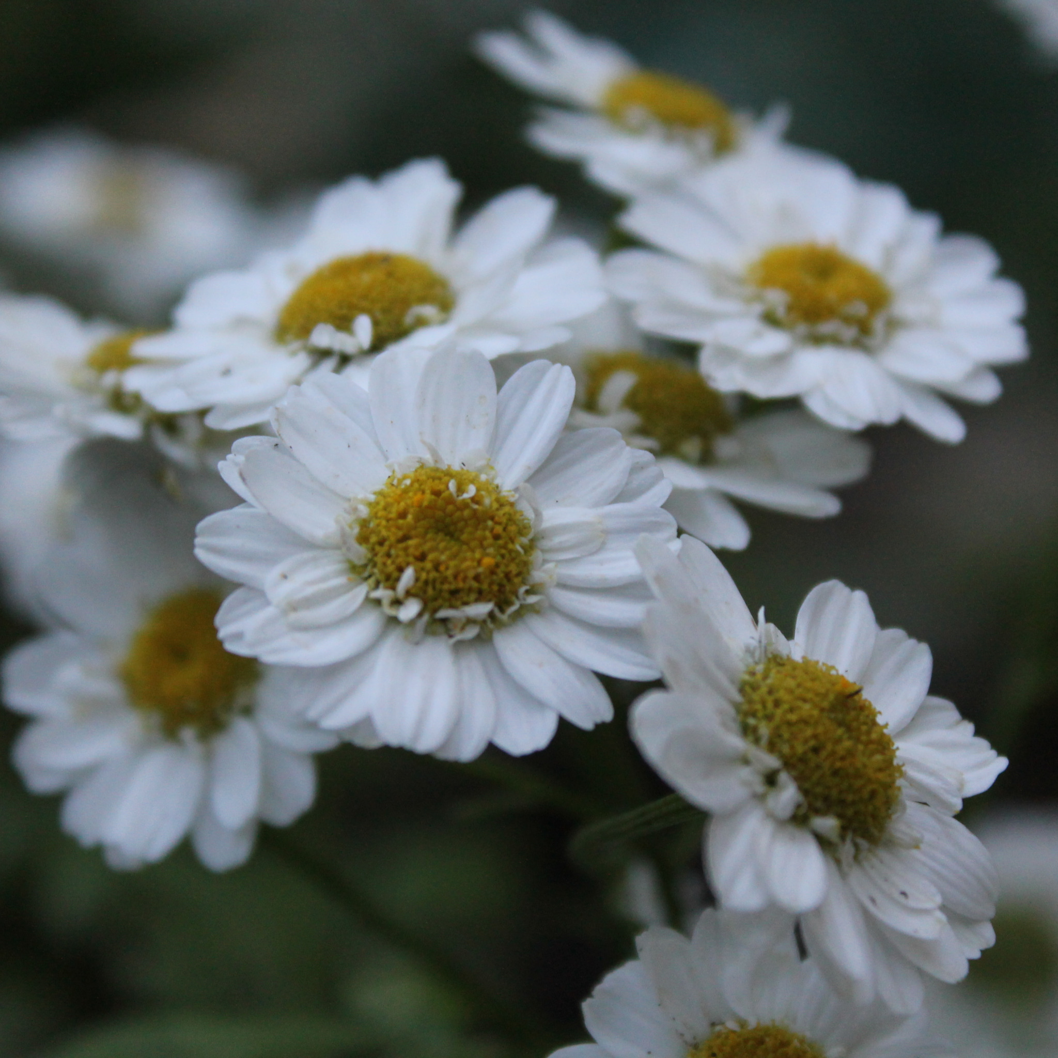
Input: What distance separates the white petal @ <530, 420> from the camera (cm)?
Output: Estimated at 7 cm.
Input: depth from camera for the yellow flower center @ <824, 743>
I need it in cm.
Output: Looks like 7 cm.
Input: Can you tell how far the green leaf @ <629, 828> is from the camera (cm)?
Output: Around 7 cm.
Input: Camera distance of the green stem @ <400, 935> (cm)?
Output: Roughly 9 cm.
